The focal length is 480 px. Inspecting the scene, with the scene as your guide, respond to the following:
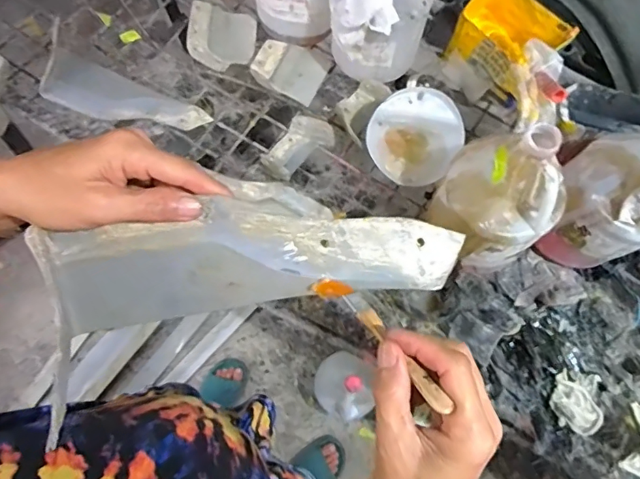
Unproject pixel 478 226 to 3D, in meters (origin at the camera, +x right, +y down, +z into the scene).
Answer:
(0.204, -0.016, 0.623)

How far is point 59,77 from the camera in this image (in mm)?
872

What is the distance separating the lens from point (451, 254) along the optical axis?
33.9cm

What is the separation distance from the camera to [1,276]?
1.617 metres

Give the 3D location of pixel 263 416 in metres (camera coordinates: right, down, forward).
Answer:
(-0.085, 0.267, 0.730)

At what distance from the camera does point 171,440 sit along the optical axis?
41.9cm

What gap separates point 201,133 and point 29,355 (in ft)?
3.480

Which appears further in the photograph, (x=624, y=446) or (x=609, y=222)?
(x=624, y=446)

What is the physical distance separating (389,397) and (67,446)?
24.2cm

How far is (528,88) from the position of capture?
0.701 m

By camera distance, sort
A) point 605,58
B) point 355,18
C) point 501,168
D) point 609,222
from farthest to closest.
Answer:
point 605,58, point 355,18, point 609,222, point 501,168

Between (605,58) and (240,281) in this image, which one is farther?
(605,58)

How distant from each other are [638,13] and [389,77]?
876mm

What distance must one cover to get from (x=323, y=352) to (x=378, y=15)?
42.07 inches

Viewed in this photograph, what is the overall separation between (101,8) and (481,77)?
737mm

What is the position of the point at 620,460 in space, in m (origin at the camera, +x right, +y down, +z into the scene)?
(0.441, 0.325, 0.710)

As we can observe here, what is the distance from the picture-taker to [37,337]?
1.510 m

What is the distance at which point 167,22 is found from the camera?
95.1 cm

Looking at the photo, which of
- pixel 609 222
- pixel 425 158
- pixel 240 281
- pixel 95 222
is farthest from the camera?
pixel 425 158

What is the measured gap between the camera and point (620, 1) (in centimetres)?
128.4

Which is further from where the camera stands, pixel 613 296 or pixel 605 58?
pixel 605 58

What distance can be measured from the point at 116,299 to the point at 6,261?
1.564m

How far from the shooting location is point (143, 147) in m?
0.286
